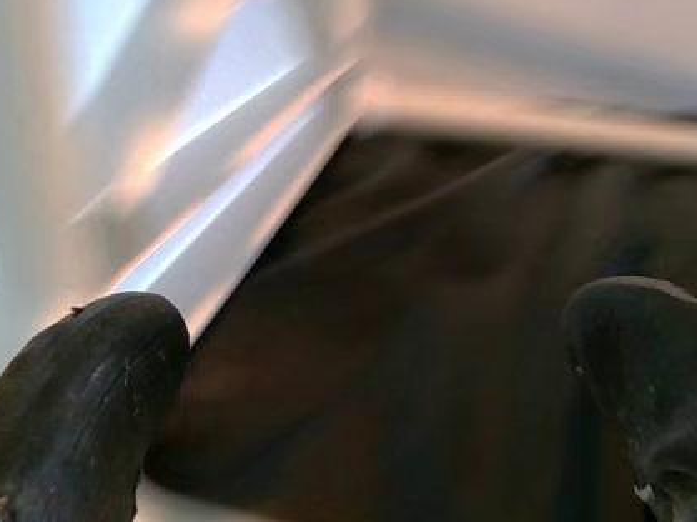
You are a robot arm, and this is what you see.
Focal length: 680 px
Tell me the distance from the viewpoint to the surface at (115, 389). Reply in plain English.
The camera is 7.5 cm from the surface at (115, 389).
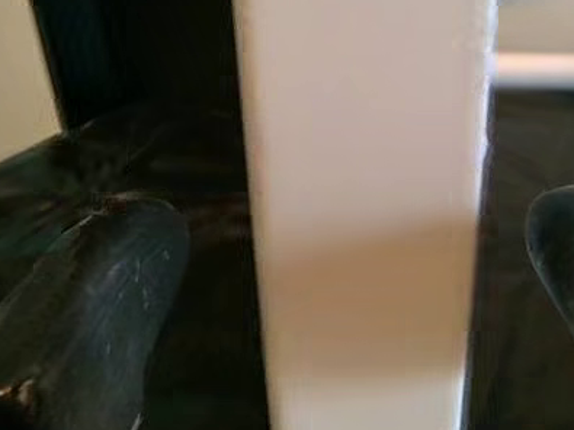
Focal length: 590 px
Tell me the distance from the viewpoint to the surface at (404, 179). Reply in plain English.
The camera is 9.0 cm from the surface at (404, 179).
